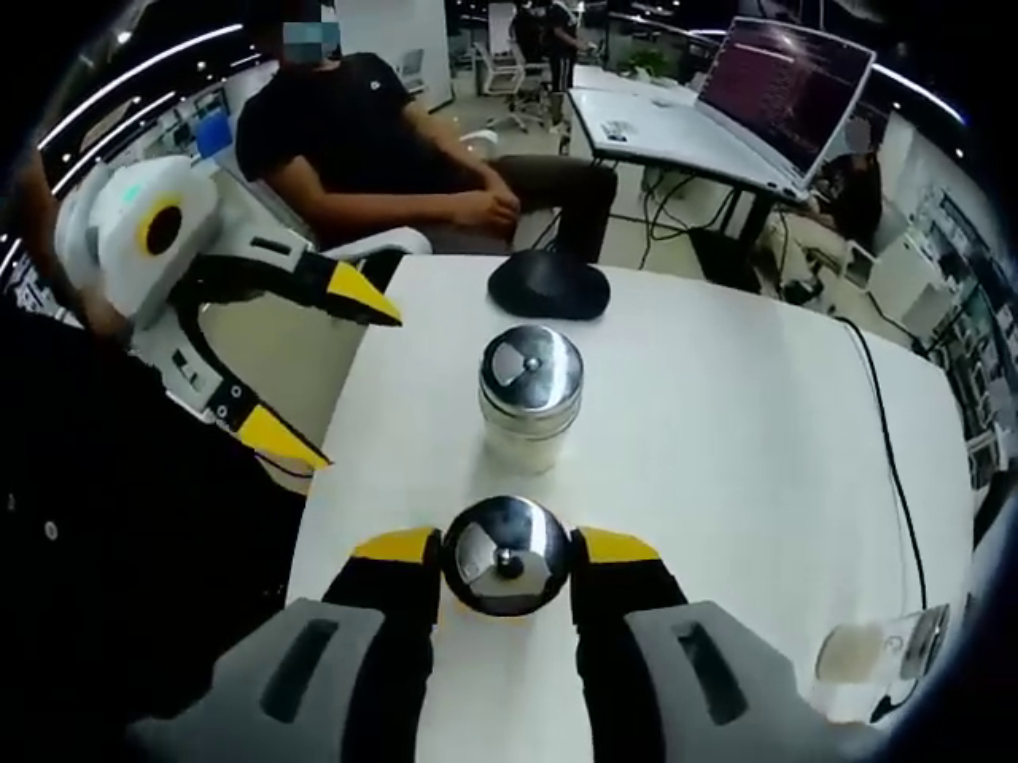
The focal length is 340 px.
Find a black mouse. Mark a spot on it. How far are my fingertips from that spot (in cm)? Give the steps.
Where the fingertips would meet: at (532, 517), depth ~ 12.8 cm
Black mouse: at (538, 285), depth ~ 25.8 cm
Ahead = object depth - fingertip depth = 25.8 - 12.8 = 13.0 cm
Right of the fingertips ~ 1.6 cm
Down from the fingertips ~ -13.1 cm
Total distance = sqrt(ahead**2 + right**2 + down**2) = sqrt(13.0**2 + 1.6**2 + (-13.1)**2) = 18.5 cm
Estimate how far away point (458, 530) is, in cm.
10.3
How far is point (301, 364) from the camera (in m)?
1.222
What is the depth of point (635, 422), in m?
0.220
